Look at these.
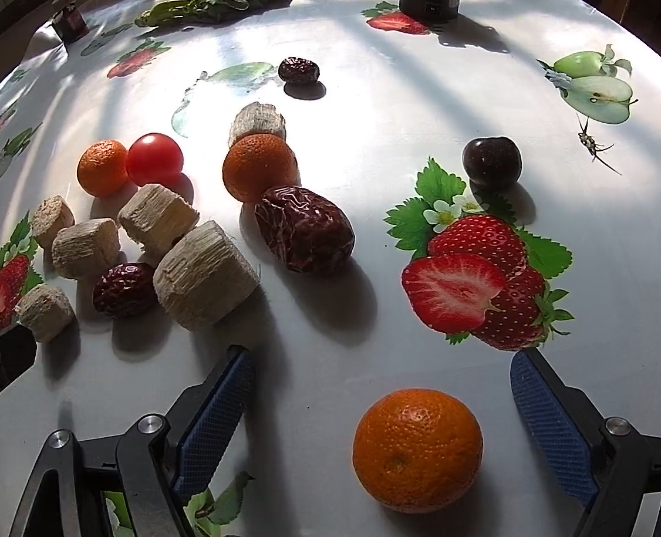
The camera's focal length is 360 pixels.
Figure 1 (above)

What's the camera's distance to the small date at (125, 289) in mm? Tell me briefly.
Around 126 mm.
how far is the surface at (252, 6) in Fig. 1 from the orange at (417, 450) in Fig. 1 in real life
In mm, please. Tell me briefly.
Roughly 406 mm in a straight line.
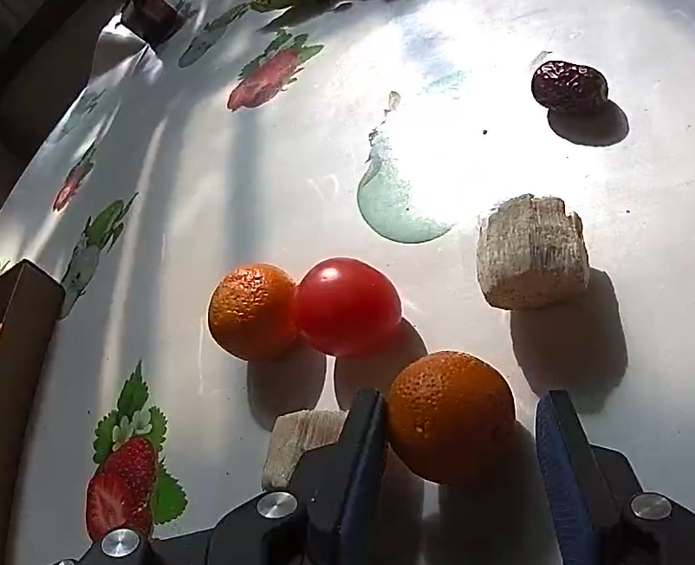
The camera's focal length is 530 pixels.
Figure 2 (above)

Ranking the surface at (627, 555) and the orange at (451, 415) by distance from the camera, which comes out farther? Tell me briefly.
the orange at (451, 415)
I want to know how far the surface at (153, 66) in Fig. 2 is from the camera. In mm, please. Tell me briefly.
Estimated at 525 mm.
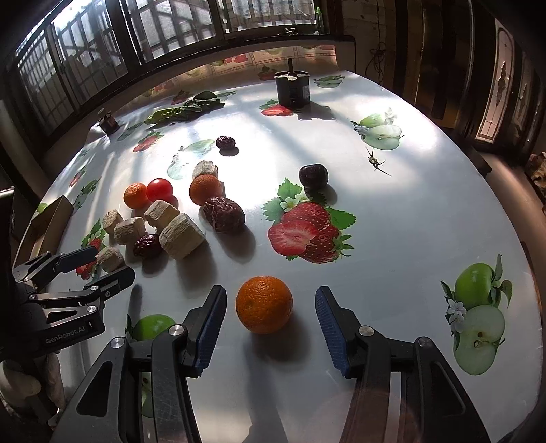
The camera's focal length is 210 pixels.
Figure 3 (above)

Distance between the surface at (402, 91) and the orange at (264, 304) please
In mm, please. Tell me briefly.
Somewhere around 1405 mm.
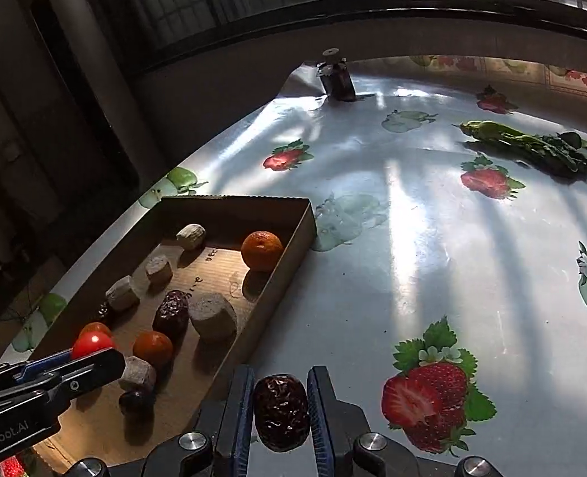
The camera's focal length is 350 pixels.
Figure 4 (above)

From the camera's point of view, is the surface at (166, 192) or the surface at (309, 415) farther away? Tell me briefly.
It's the surface at (166, 192).
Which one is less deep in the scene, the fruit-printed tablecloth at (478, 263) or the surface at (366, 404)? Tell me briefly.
Pretty sure it's the surface at (366, 404).
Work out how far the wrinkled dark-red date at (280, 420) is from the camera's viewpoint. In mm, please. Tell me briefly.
Its depth is about 100 mm.
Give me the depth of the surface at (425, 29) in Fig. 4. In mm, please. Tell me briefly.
I'd say 984 mm.
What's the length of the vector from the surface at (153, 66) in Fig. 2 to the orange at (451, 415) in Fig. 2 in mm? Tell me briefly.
That's roughly 547 mm.
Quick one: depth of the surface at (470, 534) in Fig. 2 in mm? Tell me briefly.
Roughly 118 mm.
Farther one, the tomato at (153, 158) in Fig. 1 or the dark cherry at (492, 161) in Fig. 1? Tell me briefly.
I'd go with the tomato.
